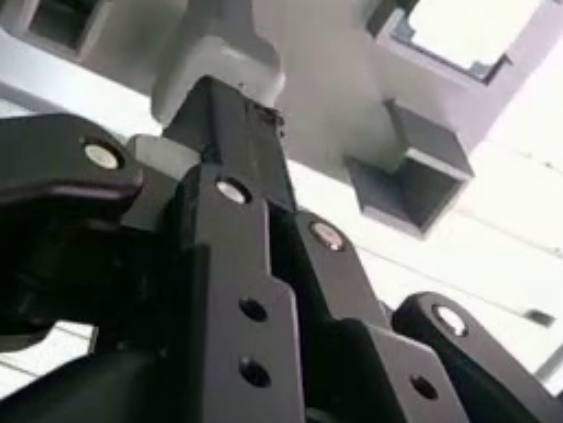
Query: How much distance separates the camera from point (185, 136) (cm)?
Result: 14.9 centimeters.
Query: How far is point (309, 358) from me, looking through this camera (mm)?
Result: 110 millimeters.
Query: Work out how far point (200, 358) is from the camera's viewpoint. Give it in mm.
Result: 81 millimeters.
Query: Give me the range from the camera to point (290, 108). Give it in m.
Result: 0.387 meters.
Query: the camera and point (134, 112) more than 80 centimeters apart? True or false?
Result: False.
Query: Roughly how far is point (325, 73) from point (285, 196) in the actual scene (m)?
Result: 0.251 meters.
